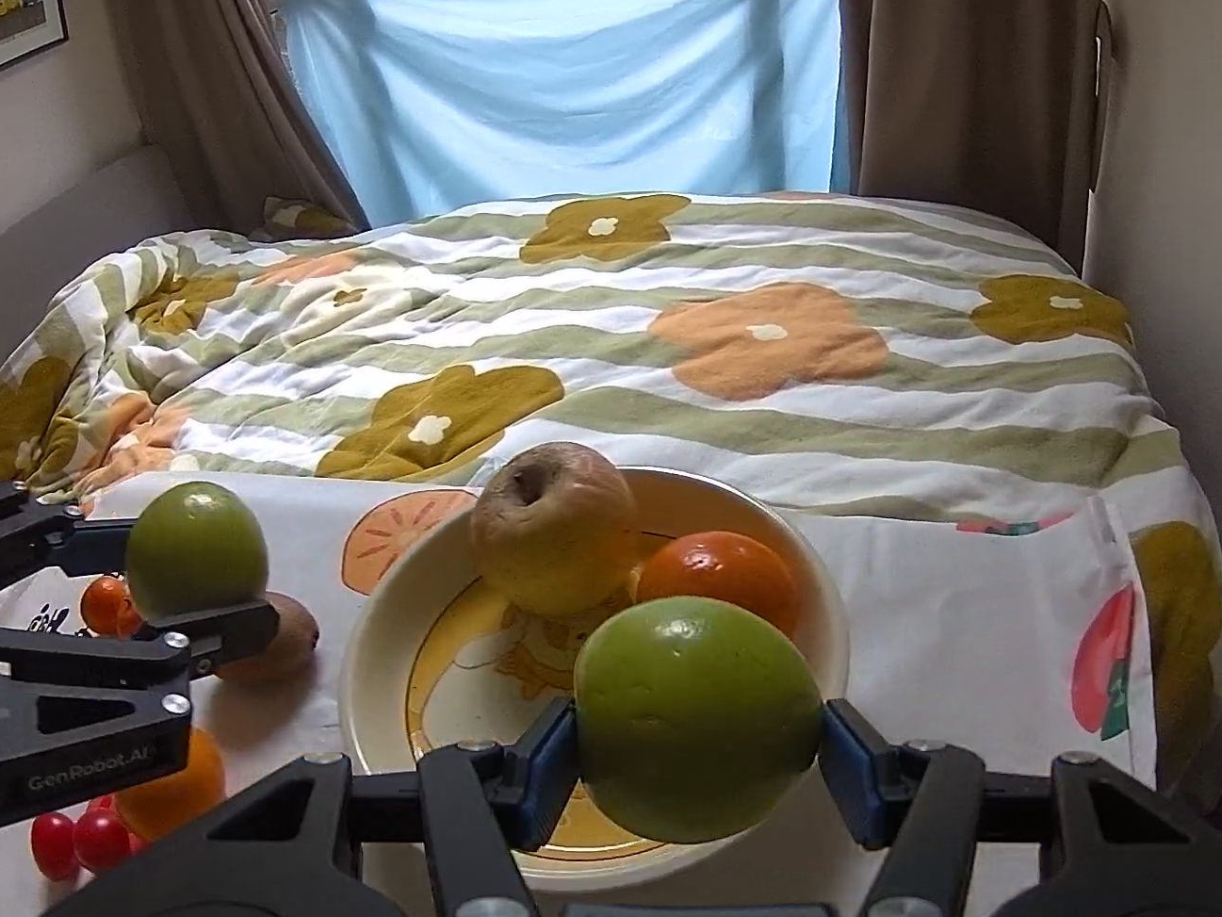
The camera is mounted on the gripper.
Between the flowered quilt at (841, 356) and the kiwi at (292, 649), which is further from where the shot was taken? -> the flowered quilt
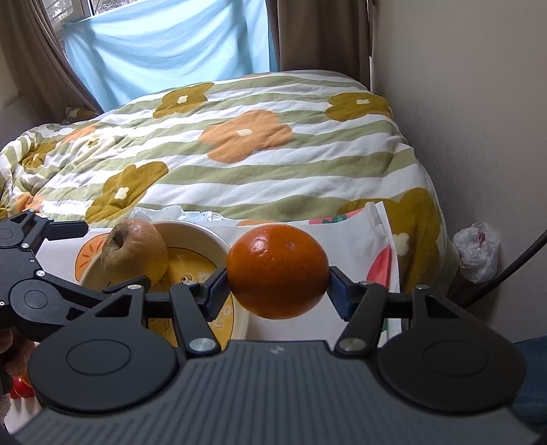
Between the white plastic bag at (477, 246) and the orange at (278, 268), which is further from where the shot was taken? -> the white plastic bag
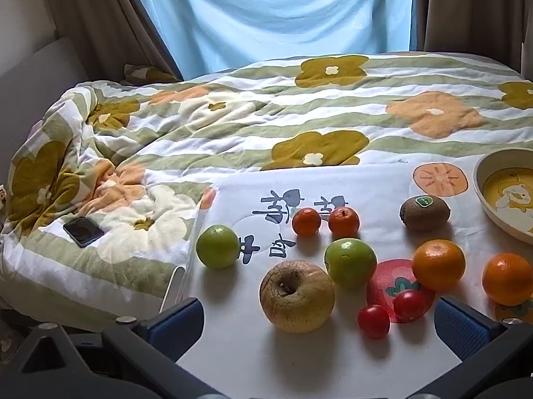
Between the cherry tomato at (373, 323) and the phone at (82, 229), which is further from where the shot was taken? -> the phone
